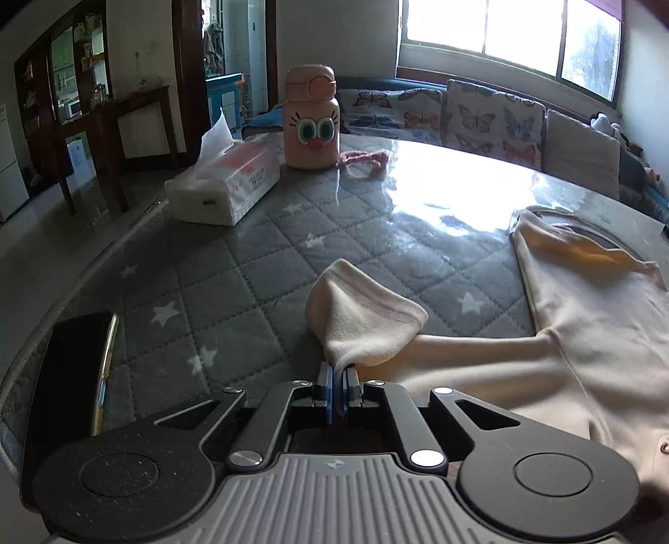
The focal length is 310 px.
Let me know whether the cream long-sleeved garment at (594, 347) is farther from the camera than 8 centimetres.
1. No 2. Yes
2
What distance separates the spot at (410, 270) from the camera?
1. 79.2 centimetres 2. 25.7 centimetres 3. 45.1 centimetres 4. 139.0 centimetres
2
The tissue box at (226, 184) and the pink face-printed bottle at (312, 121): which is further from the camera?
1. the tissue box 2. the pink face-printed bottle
2
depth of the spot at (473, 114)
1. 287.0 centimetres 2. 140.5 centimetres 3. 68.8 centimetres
2
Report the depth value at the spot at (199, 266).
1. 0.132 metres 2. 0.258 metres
2
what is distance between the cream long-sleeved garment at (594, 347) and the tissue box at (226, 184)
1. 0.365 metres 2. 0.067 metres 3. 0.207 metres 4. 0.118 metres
1
